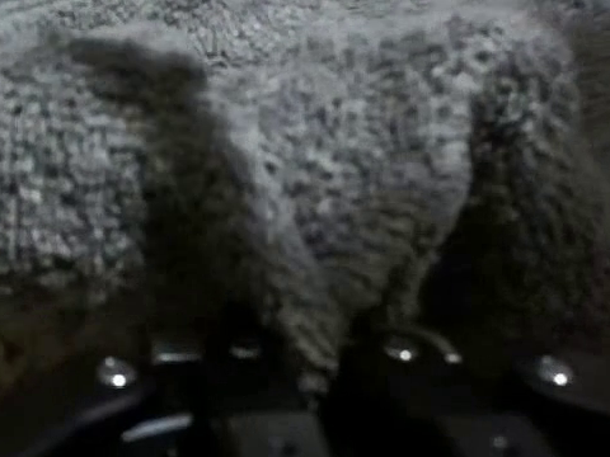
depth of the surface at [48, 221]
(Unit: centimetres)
Depth: 14.7 centimetres.
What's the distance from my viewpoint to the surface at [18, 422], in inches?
Close to 4.2 inches.
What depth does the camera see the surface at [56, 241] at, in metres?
About 0.147 metres.
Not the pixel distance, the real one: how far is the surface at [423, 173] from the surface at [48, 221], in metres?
Around 0.059 metres.
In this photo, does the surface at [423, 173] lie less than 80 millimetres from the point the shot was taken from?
No.
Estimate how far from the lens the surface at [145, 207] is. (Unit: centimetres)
About 14.9 centimetres from the camera.
